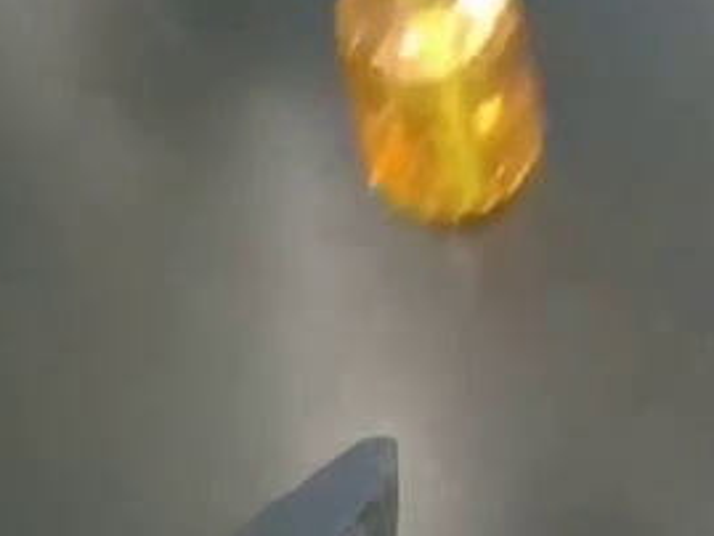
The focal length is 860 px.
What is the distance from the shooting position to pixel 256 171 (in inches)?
13.78

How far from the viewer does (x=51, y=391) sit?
0.337 metres

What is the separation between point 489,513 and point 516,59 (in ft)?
0.495

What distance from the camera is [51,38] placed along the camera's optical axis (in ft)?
1.275

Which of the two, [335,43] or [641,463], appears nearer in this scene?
[641,463]

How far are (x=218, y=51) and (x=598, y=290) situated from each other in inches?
7.14

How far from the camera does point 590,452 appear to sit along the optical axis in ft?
0.952

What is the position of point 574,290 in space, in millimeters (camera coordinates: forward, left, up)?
(310, -80, -8)

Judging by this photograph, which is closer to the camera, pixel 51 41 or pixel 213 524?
pixel 213 524

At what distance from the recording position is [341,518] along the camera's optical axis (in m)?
0.080

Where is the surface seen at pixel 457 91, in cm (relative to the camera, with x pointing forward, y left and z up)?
(26.8, -3.2, 5.3)

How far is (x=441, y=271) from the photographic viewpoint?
1.057 ft

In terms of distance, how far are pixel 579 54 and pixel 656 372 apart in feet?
0.430

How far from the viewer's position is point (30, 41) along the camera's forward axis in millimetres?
390

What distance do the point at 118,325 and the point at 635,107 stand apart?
0.213 m

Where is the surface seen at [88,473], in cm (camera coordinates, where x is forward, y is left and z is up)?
(32.4, 9.4, -7.4)

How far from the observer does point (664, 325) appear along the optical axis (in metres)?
0.299

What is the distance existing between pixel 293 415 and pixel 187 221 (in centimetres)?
8.8

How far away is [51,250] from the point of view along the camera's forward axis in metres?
0.356

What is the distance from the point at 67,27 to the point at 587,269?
237mm
